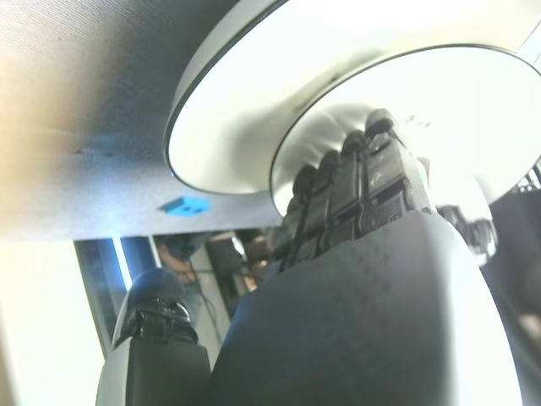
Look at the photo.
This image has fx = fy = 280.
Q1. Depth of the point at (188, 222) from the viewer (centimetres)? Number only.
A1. 32.8

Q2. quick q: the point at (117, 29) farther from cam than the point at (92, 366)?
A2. nope

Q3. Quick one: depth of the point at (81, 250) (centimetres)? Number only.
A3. 44.4

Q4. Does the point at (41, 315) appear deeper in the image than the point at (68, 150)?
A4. yep

